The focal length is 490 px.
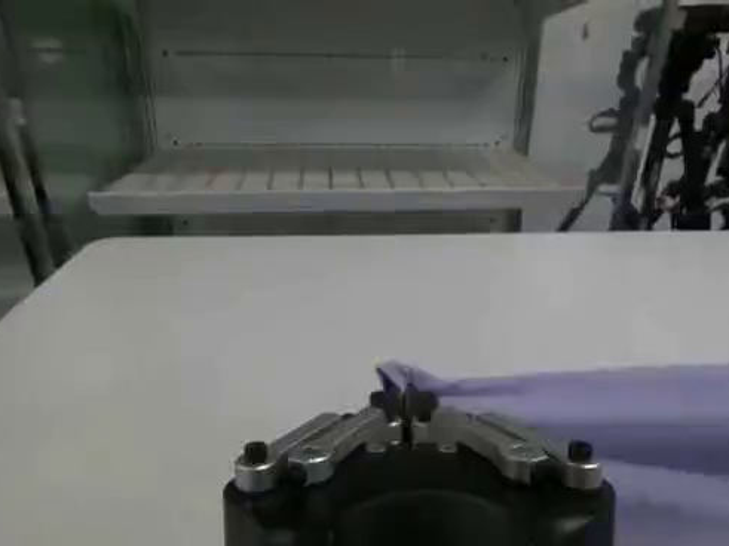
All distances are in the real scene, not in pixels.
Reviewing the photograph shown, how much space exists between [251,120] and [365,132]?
0.906 ft

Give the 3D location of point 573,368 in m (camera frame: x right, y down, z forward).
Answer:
(0.138, 0.063, 0.318)

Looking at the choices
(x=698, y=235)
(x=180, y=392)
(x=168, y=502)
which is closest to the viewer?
(x=168, y=502)

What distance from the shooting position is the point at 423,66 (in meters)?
1.16

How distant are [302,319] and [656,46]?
0.72 m

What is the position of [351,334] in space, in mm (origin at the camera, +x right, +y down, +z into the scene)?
(-10, 44, 352)

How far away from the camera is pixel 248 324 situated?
0.36 metres

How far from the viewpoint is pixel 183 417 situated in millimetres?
274

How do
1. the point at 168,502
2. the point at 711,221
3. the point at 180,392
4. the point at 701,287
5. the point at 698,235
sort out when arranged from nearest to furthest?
the point at 168,502
the point at 180,392
the point at 701,287
the point at 698,235
the point at 711,221

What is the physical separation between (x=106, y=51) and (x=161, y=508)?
1.03m

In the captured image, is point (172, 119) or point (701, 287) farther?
point (172, 119)

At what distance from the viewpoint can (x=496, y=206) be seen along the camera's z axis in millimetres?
925

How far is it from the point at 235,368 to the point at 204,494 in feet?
0.32

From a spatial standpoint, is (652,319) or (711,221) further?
(711,221)

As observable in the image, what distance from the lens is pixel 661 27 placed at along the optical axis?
2.379 feet

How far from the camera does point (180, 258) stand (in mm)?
466

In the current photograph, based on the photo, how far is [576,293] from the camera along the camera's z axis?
41.3 centimetres

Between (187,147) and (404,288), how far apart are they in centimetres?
94.7

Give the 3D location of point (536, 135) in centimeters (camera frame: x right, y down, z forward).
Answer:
(43.9, -35.0, 124.2)

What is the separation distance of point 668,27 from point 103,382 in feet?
2.83

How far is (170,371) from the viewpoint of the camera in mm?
311

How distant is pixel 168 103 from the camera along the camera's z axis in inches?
45.05

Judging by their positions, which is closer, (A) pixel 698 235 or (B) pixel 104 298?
(B) pixel 104 298
